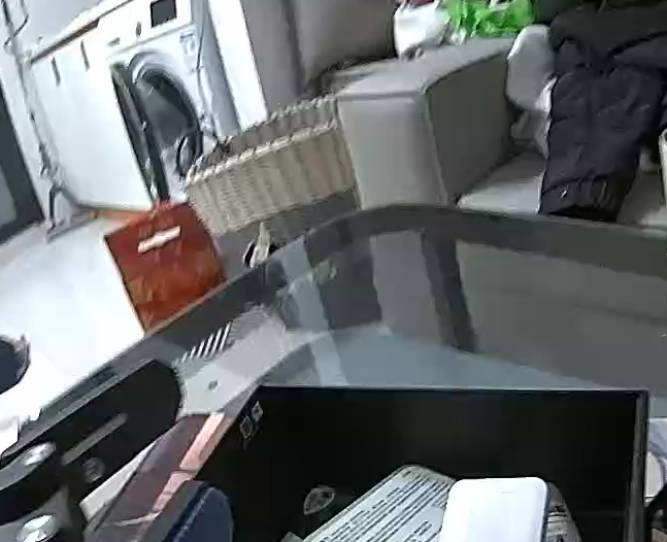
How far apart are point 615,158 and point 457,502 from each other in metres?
0.612

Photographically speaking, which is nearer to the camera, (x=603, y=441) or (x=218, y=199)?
(x=603, y=441)

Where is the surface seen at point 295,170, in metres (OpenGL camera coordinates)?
(-0.075, 0.188, -1.181)

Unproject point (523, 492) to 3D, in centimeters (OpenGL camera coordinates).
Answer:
(6.6, -7.9, -20.7)

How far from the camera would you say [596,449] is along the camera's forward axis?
0.768 ft

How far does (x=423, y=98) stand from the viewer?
2.755 feet

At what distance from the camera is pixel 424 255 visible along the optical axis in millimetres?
568

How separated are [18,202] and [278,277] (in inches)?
109.21

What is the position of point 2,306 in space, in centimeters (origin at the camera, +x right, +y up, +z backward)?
(-129.6, -10.7, -221.1)

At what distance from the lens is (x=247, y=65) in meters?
1.466

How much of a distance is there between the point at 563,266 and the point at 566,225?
2.98 inches

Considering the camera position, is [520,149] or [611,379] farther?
[520,149]

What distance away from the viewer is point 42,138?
9.307 feet

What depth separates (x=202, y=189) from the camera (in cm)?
127.1

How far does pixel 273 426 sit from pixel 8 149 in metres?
3.055

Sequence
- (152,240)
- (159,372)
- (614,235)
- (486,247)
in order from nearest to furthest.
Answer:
(159,372)
(614,235)
(486,247)
(152,240)

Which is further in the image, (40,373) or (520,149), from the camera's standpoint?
(40,373)

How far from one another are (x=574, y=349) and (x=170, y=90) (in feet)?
4.926

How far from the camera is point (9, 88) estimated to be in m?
2.719

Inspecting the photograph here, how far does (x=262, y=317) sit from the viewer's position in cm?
54.3

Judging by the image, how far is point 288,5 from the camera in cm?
144.9

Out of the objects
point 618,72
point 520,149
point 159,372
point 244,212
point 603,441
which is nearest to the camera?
point 159,372

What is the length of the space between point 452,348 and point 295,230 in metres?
0.848
